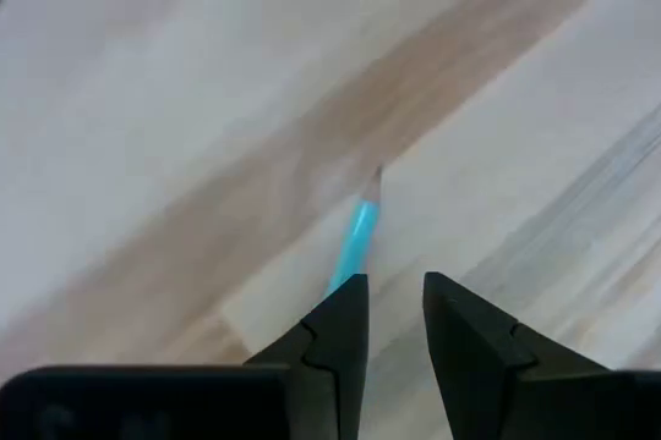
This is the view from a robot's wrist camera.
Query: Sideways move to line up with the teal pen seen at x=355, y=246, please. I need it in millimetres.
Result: Left: 12 millimetres
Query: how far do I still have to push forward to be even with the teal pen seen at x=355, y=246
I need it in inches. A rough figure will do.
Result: Approx. 1 inch
